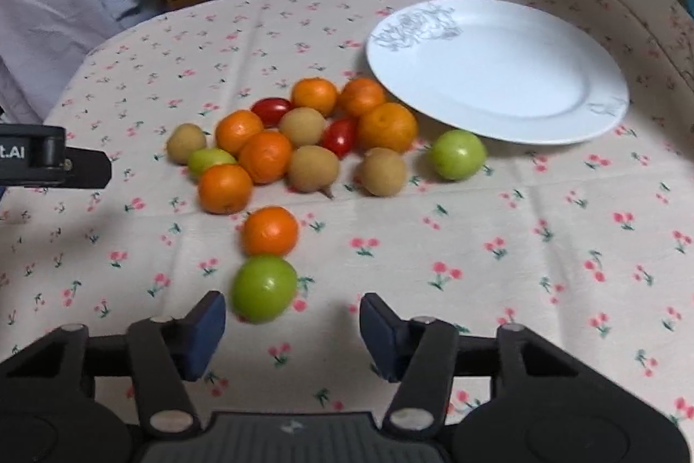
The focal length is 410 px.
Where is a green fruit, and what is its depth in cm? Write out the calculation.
Position in the image: (264, 287)
Edge pixels: (243, 318), (282, 259)
Apparent size = sqrt((282 - 243)**2 + (318 - 259)**2) = 71 px
Actual size ~ 3.4 cm
Depth = focal length * actual size / apparent size = 410 * 3.4 / 71 = 19.6 cm
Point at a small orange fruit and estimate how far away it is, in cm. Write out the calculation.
Position in the image: (224, 185)
Edge pixels: (197, 188), (252, 188)
Apparent size = 252 - 197 = 55 px
Actual size ~ 3.2 cm
Depth = focal length * actual size / apparent size = 410 * 3.2 / 55 = 23.9 cm
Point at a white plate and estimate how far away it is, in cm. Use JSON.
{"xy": [486, 67], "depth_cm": 27.2}
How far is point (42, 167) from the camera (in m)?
0.119
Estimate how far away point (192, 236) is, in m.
0.238
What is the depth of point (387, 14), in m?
0.352
